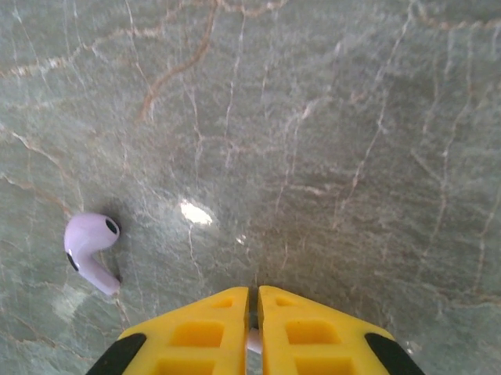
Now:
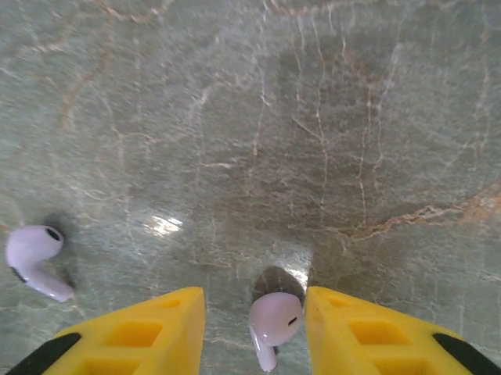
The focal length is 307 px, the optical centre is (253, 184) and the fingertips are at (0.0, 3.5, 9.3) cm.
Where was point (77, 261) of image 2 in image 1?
[129, 256]
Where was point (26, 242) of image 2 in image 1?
[85, 230]
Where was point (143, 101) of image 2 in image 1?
[235, 104]
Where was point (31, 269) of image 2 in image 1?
[85, 258]
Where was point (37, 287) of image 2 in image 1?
[87, 277]
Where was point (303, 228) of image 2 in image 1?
[393, 278]
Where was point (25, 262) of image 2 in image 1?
[80, 250]
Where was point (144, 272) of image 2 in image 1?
[197, 284]
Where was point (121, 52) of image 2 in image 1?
[221, 47]
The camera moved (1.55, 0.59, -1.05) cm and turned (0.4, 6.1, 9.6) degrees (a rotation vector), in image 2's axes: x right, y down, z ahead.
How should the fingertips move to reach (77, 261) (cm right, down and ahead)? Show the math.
In image 1: (129, 256)
Lens distortion: small
Corrected for the turn = (129, 256) rotated by (-0.4, -6.1, -9.6) degrees = (104, 285)
Shift in x = 104 - 77 = 27 px
Pixels from centre = 104 - 253 = -149 px
Depth = (focal length * move right - pixels from centre * move ahead) / shift = (307 * 1.55 - (-149) * (-1.05)) / 27 = (475.85 - 156.45) / 27 = 319.4 / 27 = 11.8 cm
Right of the camera = (x - centre x) * depth / focal length = (77 - 253) * 11.8 / 307 = -6.8 cm
Down from the camera = (y - centre y) * depth / focal length = (261 - 184) * 11.8 / 307 = 3.0 cm
From the fingertips = (right, down, depth) - fingertips = (-6.8, 3.0, 11.8) - (0.0, 3.5, 9.3) = (-6.8, -0.5, 2.5) cm
Between the fingers? no
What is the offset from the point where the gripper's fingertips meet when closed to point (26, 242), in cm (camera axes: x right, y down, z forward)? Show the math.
In image 1: (85, 230)
Lens distortion: small
Corrected for the turn = (85, 230) rotated by (-0.4, -6.1, -9.6) degrees = (51, 267)
Shift in x = 51 - 26 = 25 px
Pixels from centre = 51 - 253 = -202 px
Depth = (focal length * move right - pixels from centre * move ahead) / shift = (307 * 1.55 - (-202) * (-1.05)) / 25 = (475.85 - 212.1) / 25 = 263.75 / 25 = 10.6 cm
Right of the camera ≈ -8.0 cm
Down from the camera ≈ 2.0 cm
From the fingertips = (right, down, depth) - fingertips = (-8.0, 2.0, 10.6) - (0.0, 3.5, 9.3) = (-8.0, -1.5, 1.3) cm
Between the fingers? no
